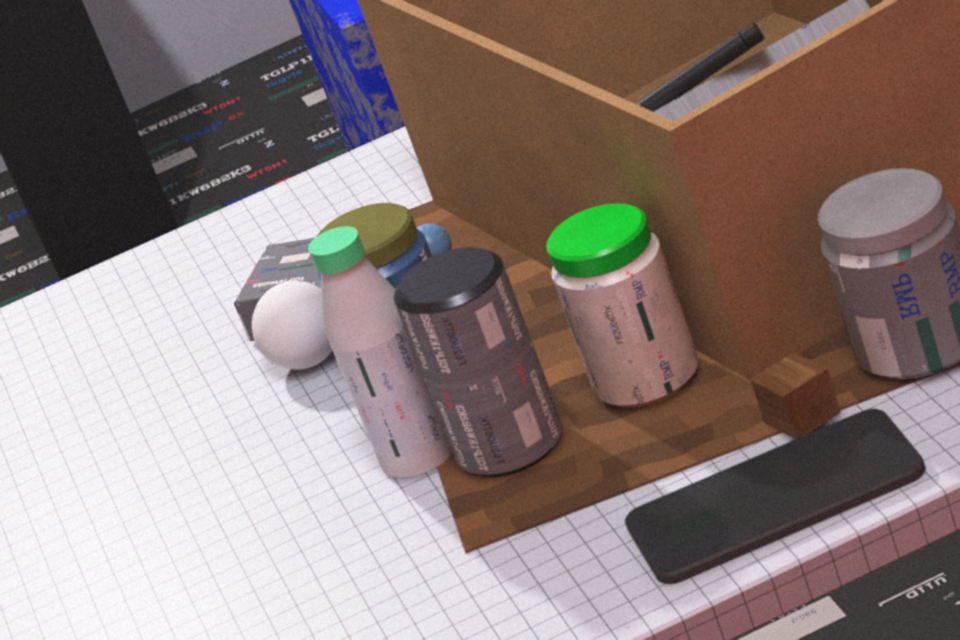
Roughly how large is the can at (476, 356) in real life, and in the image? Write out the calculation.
True size: about 13.4 cm
Edge pixels: (438, 254), (519, 471)
Apparent size = sqrt((519 - 438)^2 + (471 - 254)^2) = 232 px
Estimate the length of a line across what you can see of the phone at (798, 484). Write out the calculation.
True size: about 15.7 cm
Edge pixels: (641, 552), (906, 438)
Apparent size = sqrt((906 - 641)^2 + (552 - 438)^2) = 288 px
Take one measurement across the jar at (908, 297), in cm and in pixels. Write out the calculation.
True size: about 11.7 cm
Edge pixels: (871, 174), (931, 373)
Apparent size = sqrt((931 - 871)^2 + (373 - 174)^2) = 208 px
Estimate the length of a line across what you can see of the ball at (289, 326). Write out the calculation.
True size: about 5.5 cm
Edge pixels: (281, 284), (297, 368)
Apparent size = sqrt((297 - 281)^2 + (368 - 284)^2) = 86 px
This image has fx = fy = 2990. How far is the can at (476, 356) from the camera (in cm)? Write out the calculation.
Distance = focal length * true size / apparent size = 2990 * 13.4 / 232 = 172.7 cm
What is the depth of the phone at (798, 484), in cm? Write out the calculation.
Distance = focal length * true size / apparent size = 2990 * 15.7 / 288 = 163.0 cm
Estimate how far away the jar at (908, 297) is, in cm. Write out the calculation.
Distance = focal length * true size / apparent size = 2990 * 11.7 / 208 = 168.2 cm
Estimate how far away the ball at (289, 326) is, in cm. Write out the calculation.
Distance = focal length * true size / apparent size = 2990 * 5.5 / 86 = 191.2 cm
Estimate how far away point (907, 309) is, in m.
1.652
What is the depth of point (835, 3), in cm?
206.0
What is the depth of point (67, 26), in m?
4.093
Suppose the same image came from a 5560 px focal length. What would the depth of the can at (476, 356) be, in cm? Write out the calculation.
Distance = focal length * true size / apparent size = 5560 * 13.4 / 232 = 321.1 cm
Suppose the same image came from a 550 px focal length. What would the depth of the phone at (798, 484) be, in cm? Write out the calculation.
Distance = focal length * true size / apparent size = 550 * 15.7 / 288 = 30.0 cm
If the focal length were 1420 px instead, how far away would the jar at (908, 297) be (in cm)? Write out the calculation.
Distance = focal length * true size / apparent size = 1420 * 11.7 / 208 = 79.9 cm
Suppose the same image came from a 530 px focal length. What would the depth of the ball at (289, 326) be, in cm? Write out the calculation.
Distance = focal length * true size / apparent size = 530 * 5.5 / 86 = 33.9 cm
